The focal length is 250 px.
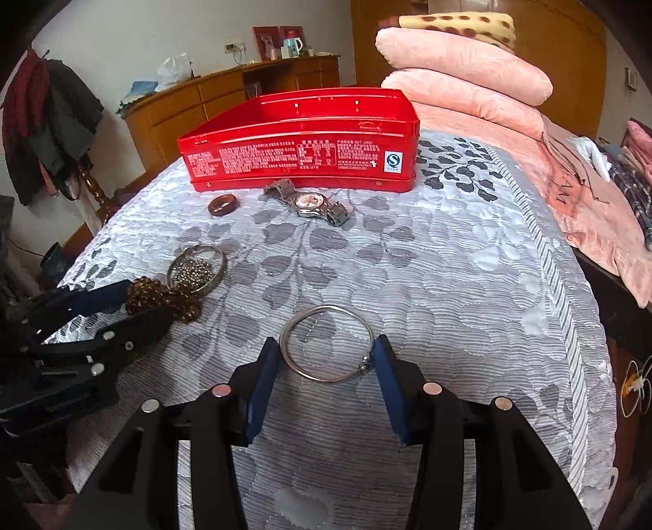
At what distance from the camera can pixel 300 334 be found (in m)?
0.134

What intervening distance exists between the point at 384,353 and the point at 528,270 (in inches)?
5.59

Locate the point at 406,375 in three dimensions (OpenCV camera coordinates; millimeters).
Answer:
(29, 36, 84)

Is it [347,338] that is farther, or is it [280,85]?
[280,85]

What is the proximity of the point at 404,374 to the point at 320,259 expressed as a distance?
0.103 metres

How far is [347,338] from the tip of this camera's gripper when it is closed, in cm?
1.1

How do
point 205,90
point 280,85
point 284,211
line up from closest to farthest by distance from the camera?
point 284,211, point 205,90, point 280,85

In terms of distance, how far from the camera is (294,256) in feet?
0.571

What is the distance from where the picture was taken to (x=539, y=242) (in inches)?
6.40

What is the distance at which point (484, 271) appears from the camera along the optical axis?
15.0cm

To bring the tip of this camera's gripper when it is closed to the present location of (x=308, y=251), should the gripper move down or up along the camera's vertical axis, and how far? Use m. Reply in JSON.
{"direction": "up", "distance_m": 0.055}

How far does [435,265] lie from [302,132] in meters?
0.151

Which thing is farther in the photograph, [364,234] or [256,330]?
[364,234]

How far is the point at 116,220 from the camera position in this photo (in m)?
0.253

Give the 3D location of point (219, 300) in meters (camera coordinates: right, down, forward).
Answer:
(-0.070, 0.015, 0.153)

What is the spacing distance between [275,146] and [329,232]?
9.9 cm

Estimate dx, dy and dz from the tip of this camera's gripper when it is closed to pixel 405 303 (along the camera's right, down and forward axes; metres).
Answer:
(0.045, -0.022, 0.011)

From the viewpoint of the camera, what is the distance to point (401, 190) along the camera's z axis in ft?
0.703

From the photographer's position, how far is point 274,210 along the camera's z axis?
0.213 m

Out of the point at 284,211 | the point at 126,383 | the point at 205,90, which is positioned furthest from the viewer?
the point at 205,90

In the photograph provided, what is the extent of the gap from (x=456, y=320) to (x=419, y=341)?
0.027 m

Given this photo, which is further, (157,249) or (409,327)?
(157,249)

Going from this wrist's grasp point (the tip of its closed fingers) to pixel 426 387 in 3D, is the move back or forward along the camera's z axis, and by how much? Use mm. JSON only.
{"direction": "back", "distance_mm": 56}

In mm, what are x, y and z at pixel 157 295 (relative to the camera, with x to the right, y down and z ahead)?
(-117, 12, 147)

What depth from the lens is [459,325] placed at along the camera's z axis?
0.416 feet

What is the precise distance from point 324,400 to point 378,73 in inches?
169.86

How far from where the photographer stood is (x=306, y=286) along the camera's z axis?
15.5 cm
